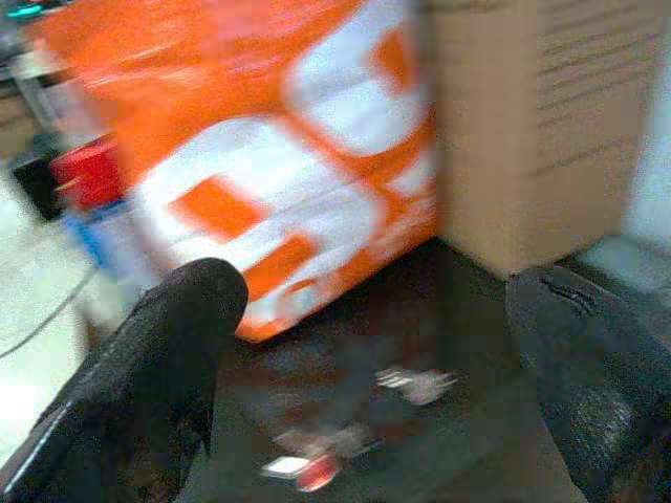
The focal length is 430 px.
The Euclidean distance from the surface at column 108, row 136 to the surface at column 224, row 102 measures 11 cm.
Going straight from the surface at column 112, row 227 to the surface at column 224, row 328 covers 44 cm.
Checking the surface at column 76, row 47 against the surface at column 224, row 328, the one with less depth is the surface at column 224, row 328.
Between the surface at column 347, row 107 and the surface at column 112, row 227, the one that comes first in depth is the surface at column 347, row 107.
